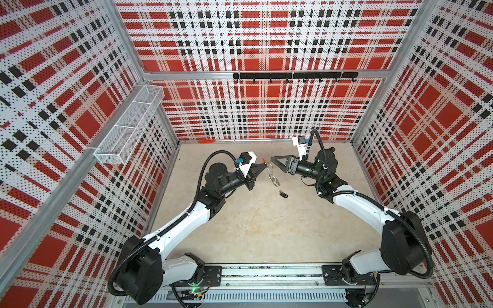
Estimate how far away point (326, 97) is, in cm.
105.6
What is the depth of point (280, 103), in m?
1.092
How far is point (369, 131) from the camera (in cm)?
112.8
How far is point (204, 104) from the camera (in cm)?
108.3
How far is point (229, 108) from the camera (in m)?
1.112
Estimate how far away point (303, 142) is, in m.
0.688
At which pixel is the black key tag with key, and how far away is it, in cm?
(282, 193), 98.9 cm
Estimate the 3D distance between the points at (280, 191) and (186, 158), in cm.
60.6
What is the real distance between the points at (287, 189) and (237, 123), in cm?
52.2
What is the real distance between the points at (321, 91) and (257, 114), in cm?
37.7
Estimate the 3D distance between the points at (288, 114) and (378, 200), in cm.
69.4
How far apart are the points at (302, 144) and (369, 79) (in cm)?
60.2
